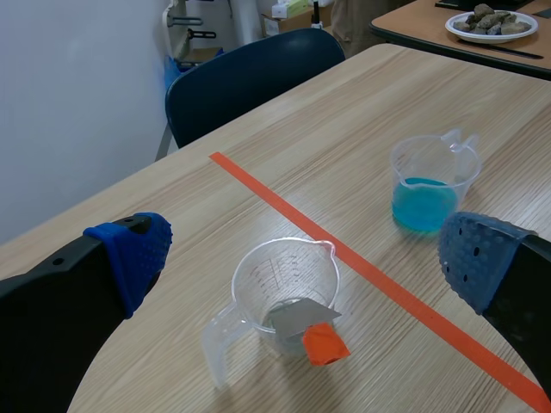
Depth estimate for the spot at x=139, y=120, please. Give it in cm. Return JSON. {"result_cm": 145.5}
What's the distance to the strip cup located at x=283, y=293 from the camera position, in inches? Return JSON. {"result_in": 14.3}
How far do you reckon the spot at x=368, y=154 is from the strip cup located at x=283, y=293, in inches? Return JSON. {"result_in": 10.9}
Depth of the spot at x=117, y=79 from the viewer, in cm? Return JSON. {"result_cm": 131.7}
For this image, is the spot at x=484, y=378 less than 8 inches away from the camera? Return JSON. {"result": false}
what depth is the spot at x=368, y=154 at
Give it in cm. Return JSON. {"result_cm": 52.7}
